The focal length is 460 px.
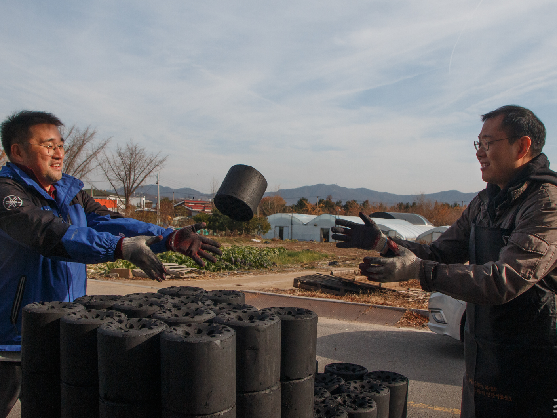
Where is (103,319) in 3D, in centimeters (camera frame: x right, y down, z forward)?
(-74, 47, 196)

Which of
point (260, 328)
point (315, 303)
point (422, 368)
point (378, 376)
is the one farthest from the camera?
point (315, 303)

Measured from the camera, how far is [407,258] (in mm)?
2181

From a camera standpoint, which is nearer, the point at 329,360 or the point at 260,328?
the point at 260,328

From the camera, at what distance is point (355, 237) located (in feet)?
8.96

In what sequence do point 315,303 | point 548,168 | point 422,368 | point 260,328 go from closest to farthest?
1. point 260,328
2. point 548,168
3. point 422,368
4. point 315,303

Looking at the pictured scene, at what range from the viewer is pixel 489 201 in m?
2.48

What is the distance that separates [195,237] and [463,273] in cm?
138

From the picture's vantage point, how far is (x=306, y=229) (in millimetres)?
42353

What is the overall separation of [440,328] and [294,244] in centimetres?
2845

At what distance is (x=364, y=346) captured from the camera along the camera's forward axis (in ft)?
20.6

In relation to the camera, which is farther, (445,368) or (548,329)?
(445,368)

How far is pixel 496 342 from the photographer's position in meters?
2.18

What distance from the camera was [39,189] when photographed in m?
2.45

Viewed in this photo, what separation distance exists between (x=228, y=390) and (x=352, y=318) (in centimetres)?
665

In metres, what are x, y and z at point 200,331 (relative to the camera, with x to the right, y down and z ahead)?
(-0.31, 0.48, 1.82)

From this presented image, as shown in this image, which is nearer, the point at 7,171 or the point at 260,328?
the point at 260,328

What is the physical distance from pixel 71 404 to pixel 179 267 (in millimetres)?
12756

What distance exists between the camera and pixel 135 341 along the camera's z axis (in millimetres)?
1709

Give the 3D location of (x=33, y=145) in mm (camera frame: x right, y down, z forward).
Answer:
(-1384, -361, 2588)

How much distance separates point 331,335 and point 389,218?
126ft

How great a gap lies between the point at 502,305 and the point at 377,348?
4.29m

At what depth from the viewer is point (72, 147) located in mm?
27355
